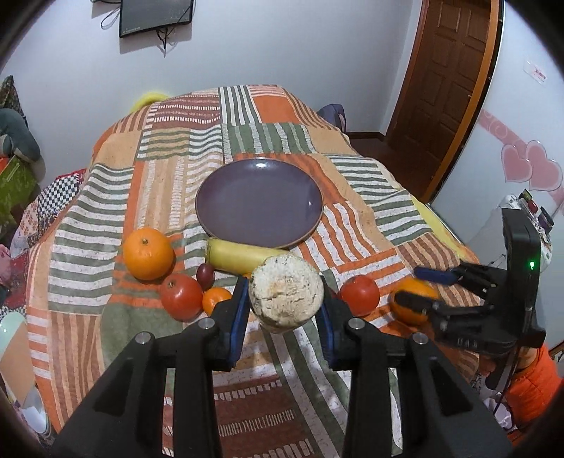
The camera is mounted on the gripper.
I'd like to know the distance between the spot at (259, 202) and the dark grape at (205, 274).
Answer:
14.4cm.
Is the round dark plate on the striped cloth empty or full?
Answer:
The round dark plate is empty.
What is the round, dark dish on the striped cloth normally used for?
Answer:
It is normally used for holding or serving food.
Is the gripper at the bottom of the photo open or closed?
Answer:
The gripper is closed around a pale, round object.
